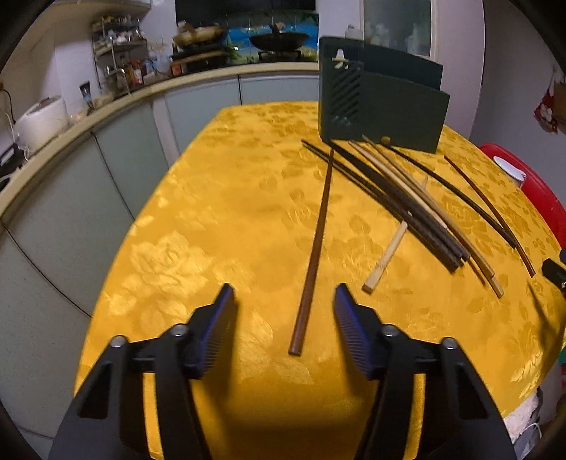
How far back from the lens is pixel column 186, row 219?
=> 18.8 centimeters
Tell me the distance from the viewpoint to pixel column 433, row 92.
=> 21.2 centimeters
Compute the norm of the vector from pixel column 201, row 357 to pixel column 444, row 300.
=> 15.5 centimeters
